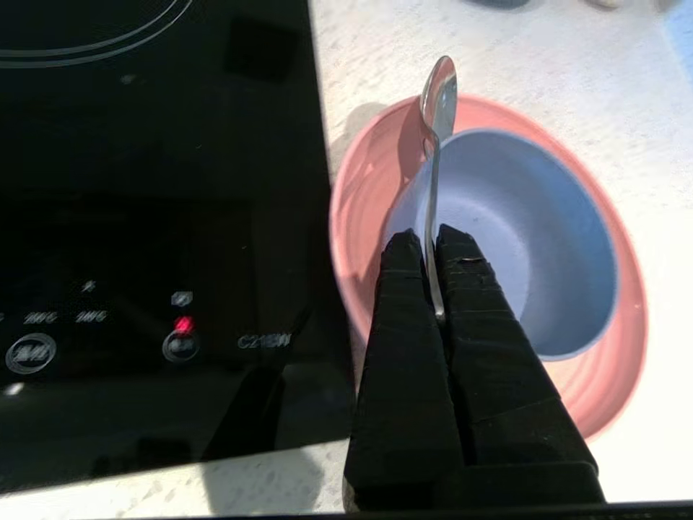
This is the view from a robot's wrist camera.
Measured from the camera, the point at (x=591, y=240) is 21.8 cm away.
Looking at the point at (x=689, y=66) and the point at (x=65, y=479), the camera sits closer to the point at (x=65, y=479).
The photo places the point at (x=211, y=235) at a depth of 20.6 cm.
The point at (x=90, y=440) has a depth from the camera of 16.6 cm.
Between the point at (x=286, y=461) and the point at (x=689, y=66), the distance is 52.6 cm.
The distance between the lens and the point at (x=227, y=191) is 21.6 cm.
The distance from the camera to the point at (x=286, y=461) is 18.6 cm.
